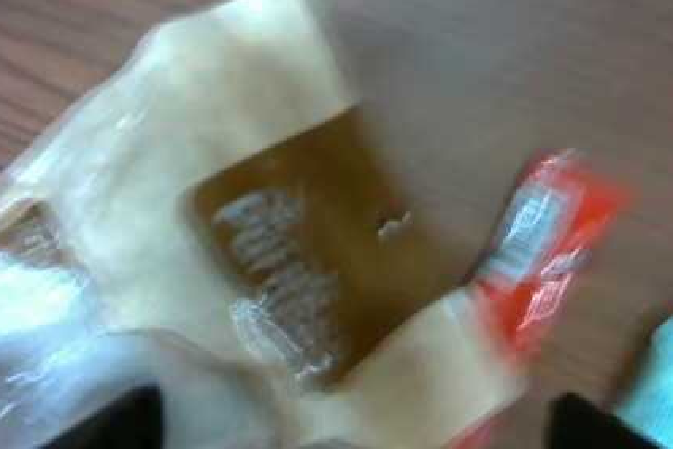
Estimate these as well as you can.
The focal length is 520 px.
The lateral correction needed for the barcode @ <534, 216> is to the right.
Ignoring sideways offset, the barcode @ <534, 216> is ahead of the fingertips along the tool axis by 3.6 inches.
